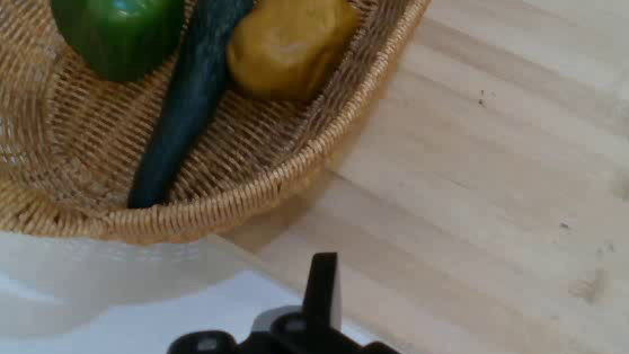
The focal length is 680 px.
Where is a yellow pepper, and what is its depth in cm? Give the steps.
Pixel: (290, 37)
Edges: (254, 7), (330, 75)
Span in the image = √((330 - 254)² + (75 - 7)²) = 102 px
True span ≈ 6.2 cm
Depth = focal length × true span / span in the image = 680 × 6.2 / 102 = 41.3 cm
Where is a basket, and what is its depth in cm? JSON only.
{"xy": [68, 209], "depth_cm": 34.2}
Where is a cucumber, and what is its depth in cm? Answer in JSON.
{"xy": [210, 42], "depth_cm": 42.3}
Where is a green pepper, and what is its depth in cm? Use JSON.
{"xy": [117, 2], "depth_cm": 38.6}
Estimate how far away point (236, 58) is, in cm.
40.9
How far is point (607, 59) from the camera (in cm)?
47.8
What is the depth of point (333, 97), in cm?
44.3
